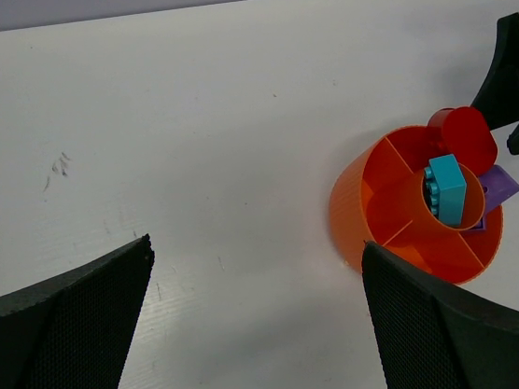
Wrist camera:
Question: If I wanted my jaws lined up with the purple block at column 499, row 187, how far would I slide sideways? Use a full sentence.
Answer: The horizontal offset in the image from the tool tip to the purple block at column 499, row 187 is 206 millimeters right.

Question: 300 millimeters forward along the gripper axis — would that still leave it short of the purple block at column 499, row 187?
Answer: nope

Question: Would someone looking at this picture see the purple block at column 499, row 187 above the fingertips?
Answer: Yep.

